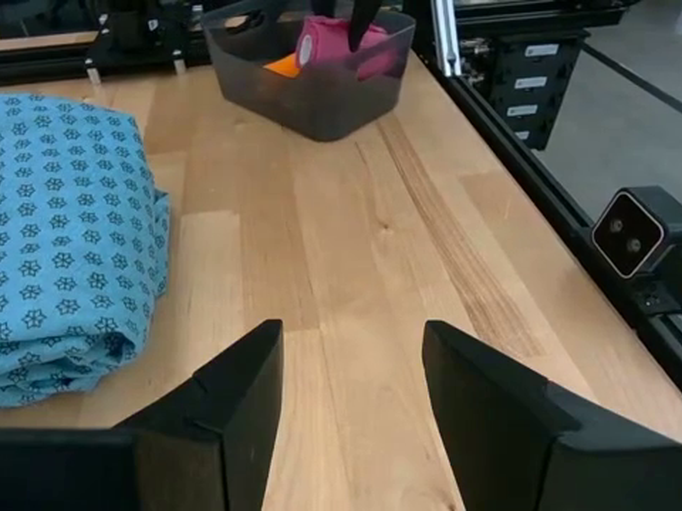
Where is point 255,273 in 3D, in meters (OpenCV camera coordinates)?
(-0.072, 0.015, 0.380)

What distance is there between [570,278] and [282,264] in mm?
242

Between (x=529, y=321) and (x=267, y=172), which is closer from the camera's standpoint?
(x=529, y=321)

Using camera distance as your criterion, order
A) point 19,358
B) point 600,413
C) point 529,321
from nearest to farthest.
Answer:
point 600,413 → point 19,358 → point 529,321

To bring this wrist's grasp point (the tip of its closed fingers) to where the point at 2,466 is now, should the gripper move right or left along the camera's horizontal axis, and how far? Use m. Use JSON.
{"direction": "left", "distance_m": 0.029}

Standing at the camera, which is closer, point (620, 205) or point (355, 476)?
point (355, 476)

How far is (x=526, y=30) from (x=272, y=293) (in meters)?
0.67

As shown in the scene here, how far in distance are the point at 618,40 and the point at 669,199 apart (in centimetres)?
364.7

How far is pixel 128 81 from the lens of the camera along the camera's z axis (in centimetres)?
69.8

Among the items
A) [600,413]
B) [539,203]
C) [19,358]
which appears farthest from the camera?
[539,203]

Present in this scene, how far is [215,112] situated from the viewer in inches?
24.56

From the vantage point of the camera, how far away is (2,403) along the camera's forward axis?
26.9 centimetres

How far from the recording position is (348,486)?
0.830ft

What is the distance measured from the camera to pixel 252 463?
73 mm

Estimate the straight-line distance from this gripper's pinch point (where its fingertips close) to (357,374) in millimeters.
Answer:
208

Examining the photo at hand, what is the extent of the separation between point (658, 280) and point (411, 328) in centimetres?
18.4

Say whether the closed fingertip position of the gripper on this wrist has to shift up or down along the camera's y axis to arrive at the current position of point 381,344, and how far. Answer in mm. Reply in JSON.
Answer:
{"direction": "down", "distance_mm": 43}

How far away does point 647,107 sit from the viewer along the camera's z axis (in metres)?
2.52

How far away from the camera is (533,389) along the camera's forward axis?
7.3 centimetres

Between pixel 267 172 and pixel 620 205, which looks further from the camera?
pixel 267 172

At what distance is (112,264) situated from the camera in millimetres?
294

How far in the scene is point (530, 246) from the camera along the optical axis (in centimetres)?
43.0

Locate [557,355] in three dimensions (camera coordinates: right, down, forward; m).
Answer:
(0.152, 0.071, 0.335)

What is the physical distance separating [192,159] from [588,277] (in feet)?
1.37

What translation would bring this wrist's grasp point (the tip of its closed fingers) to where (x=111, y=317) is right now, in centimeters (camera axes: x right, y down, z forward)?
(-14.0, 1.7, 15.6)

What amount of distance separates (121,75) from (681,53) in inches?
141.95

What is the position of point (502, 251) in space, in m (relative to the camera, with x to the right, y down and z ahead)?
(0.142, -0.003, 0.421)
